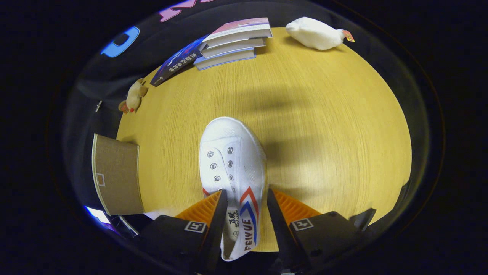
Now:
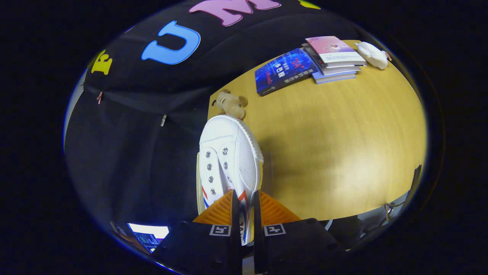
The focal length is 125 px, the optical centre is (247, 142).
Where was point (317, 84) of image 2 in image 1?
[199, 71]
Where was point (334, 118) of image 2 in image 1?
[190, 111]
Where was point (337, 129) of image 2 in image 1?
[187, 126]
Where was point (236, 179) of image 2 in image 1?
moved
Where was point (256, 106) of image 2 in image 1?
[147, 97]
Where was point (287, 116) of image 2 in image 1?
[157, 109]
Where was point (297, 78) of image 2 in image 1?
[181, 66]
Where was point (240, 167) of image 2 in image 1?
moved
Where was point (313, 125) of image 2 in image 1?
[169, 119]
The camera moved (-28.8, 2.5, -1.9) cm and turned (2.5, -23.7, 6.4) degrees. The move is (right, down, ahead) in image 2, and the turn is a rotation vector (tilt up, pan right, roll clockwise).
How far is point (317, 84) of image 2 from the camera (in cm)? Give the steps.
Match in image 1: (199, 71)
Lens distortion: too large to triangulate
Depth by eye ~ 35.2 cm
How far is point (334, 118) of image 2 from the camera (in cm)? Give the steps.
Match in image 1: (190, 111)
Lens distortion: too large to triangulate
Depth by eye ~ 30.8 cm
